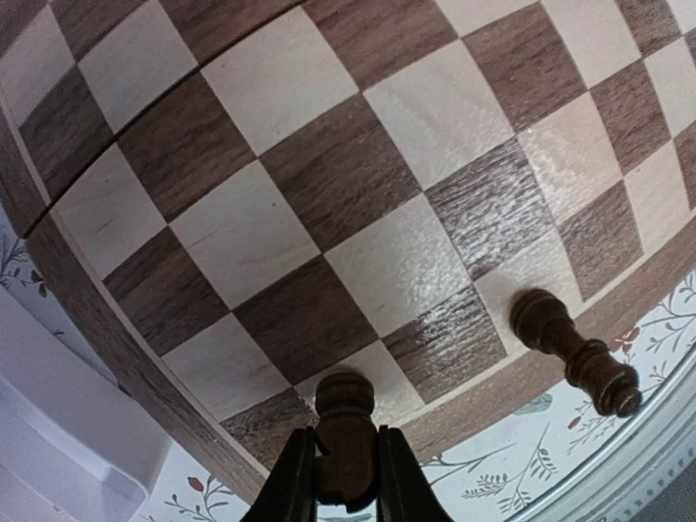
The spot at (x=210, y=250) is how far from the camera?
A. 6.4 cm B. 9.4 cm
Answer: B
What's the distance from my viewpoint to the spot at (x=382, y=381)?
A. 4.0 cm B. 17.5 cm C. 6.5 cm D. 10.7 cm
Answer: D
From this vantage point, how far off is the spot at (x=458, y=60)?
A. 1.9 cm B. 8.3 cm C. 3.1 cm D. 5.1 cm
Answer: B
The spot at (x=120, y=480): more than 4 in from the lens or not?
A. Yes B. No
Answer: A
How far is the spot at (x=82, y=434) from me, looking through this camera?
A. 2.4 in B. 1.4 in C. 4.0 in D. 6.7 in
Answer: C
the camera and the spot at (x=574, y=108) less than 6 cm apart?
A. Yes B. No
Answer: B
